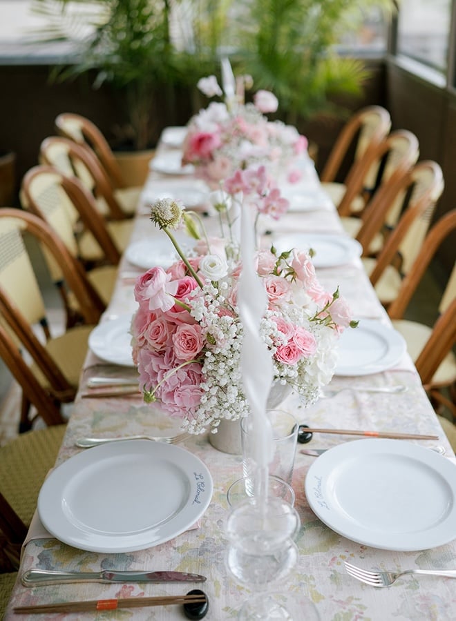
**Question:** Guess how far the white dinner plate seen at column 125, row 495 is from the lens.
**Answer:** In camera coordinates, the white dinner plate seen at column 125, row 495 has a depth of 173.4 centimetres.

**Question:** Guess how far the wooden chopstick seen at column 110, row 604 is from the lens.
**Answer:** In camera coordinates, the wooden chopstick seen at column 110, row 604 has a depth of 154.0 centimetres.

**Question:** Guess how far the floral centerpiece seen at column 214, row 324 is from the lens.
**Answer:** In camera coordinates, the floral centerpiece seen at column 214, row 324 has a depth of 167.2 centimetres.

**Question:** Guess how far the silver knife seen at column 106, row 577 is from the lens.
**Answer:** In camera coordinates, the silver knife seen at column 106, row 577 has a depth of 158.0 centimetres.

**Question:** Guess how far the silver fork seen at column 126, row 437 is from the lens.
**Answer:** In camera coordinates, the silver fork seen at column 126, row 437 has a depth of 188.9 centimetres.

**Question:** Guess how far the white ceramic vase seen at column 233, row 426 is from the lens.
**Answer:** In camera coordinates, the white ceramic vase seen at column 233, row 426 has a depth of 182.7 centimetres.

